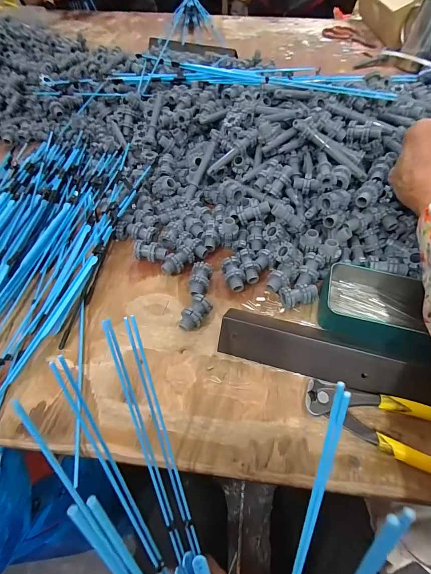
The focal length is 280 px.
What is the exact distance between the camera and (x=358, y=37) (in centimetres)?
77.7

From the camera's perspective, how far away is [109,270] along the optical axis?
0.34 meters

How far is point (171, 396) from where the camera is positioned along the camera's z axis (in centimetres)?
25.9

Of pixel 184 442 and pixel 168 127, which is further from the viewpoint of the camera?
pixel 168 127

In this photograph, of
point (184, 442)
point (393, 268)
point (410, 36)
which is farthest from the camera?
point (410, 36)

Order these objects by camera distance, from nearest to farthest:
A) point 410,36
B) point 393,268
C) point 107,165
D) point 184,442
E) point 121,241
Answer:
point 184,442
point 393,268
point 121,241
point 107,165
point 410,36

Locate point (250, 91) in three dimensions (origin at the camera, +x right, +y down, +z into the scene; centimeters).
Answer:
(5.3, -29.6, 42.6)

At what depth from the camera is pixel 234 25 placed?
87.0 centimetres

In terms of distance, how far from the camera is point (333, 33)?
0.79 m

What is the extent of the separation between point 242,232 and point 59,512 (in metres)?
0.53

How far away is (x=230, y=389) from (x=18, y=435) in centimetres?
18.5

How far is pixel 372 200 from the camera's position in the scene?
320mm

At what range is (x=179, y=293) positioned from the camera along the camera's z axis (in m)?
0.32

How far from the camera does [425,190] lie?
25.9 centimetres

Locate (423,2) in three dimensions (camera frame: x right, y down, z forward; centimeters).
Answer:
(43.1, -59.0, 58.2)

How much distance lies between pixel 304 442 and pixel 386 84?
1.608 ft

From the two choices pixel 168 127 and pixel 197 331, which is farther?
pixel 168 127

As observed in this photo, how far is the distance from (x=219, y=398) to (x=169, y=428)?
0.166 feet

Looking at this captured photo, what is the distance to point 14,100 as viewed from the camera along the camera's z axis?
50.3cm

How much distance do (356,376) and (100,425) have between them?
0.23 meters

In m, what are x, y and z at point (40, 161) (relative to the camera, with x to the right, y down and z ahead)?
(-0.245, -0.177, 0.395)

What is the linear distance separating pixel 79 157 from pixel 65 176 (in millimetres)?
53

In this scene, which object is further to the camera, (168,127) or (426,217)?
(168,127)
